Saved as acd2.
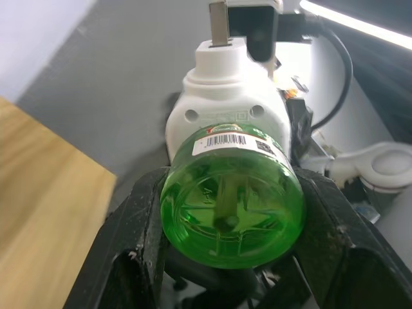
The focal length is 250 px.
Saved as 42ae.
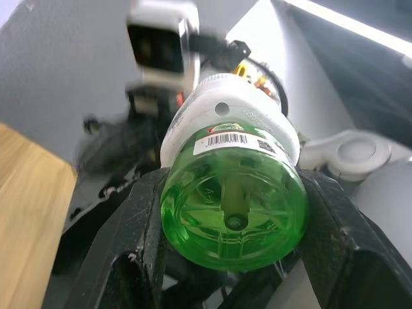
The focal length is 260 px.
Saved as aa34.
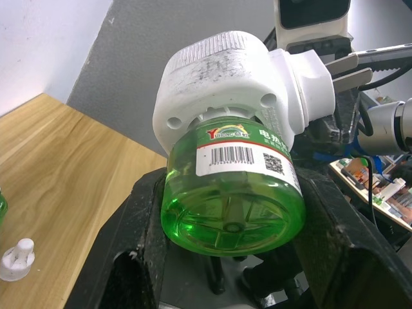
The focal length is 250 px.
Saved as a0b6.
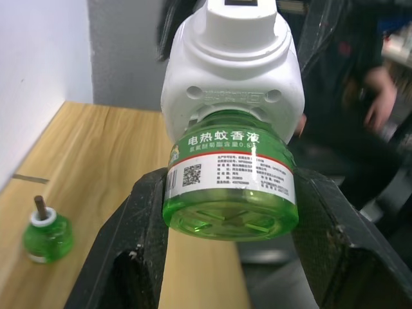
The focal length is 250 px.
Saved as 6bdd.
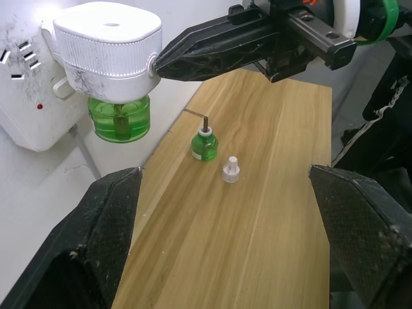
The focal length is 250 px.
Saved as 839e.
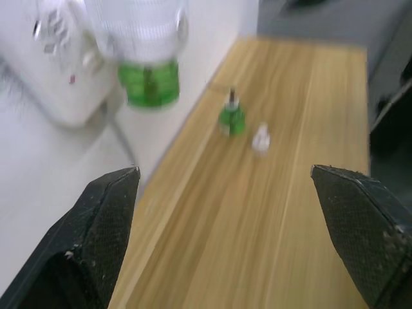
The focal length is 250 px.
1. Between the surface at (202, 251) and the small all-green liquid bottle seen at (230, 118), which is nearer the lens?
The nearer one is the surface at (202, 251).
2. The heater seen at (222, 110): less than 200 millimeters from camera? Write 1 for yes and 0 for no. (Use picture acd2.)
1
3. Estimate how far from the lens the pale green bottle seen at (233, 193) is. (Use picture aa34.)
It's about 63 millimeters away.
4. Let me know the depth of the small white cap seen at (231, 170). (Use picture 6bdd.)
Somewhere near 377 millimeters.
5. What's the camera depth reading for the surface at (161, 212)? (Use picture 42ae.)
I'd estimate 77 millimeters.
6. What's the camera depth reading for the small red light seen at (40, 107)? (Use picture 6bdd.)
169 millimeters or so.
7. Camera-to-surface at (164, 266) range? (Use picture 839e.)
Its depth is about 291 millimeters.
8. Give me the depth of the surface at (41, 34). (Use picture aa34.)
Approximately 376 millimeters.
